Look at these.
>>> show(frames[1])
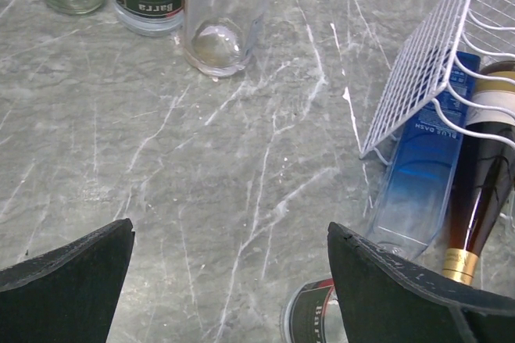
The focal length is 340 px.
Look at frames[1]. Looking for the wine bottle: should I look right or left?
right
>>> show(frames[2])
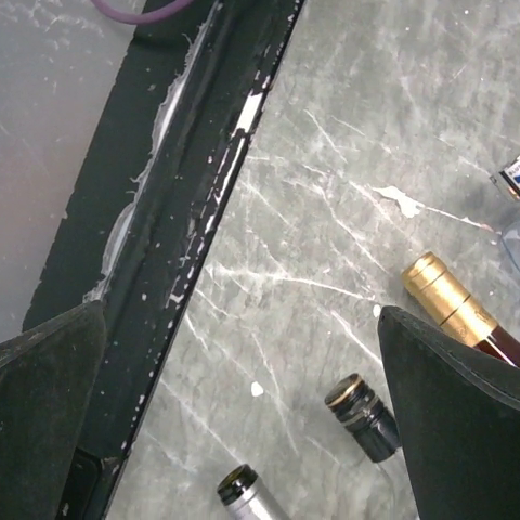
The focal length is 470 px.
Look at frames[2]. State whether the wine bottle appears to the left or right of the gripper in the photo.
right
